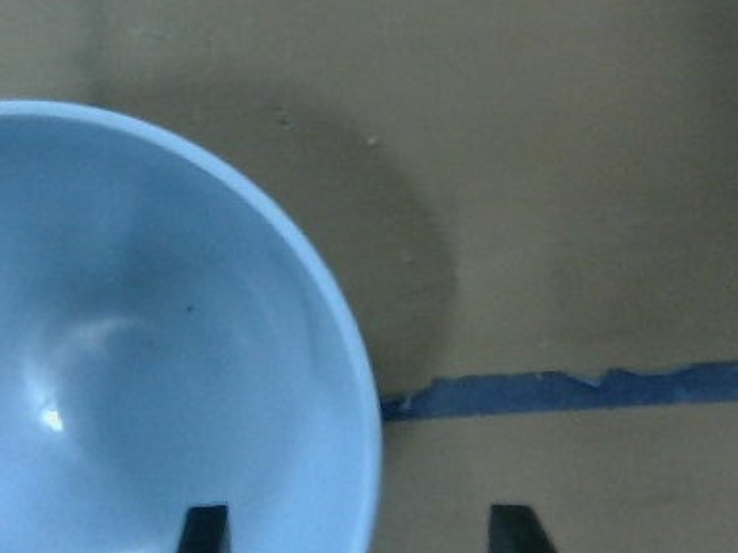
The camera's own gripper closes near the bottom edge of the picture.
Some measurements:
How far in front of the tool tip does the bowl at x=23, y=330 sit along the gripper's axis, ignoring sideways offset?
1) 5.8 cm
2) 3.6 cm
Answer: 1
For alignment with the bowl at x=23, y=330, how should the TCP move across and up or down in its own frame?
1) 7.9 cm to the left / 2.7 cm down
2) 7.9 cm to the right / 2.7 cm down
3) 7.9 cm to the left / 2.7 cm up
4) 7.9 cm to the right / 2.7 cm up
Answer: 3
